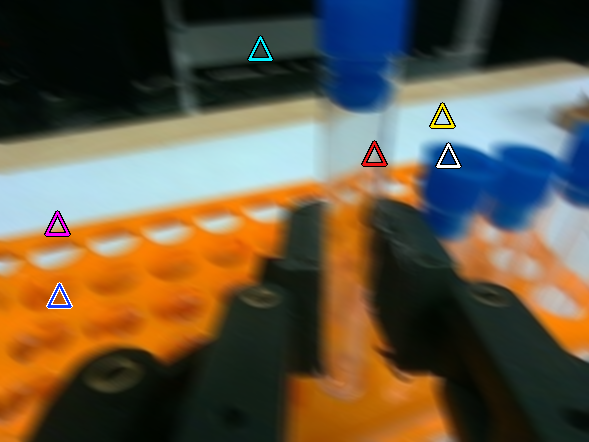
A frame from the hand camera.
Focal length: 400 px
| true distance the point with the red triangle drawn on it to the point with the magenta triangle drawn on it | 250 mm |
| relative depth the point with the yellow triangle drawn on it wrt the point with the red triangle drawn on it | 318 mm |
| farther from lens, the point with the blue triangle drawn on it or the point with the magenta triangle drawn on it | the point with the magenta triangle drawn on it |
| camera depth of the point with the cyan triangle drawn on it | 1650 mm |
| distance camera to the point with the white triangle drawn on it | 92 mm |
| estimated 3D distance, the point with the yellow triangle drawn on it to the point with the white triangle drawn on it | 327 mm |
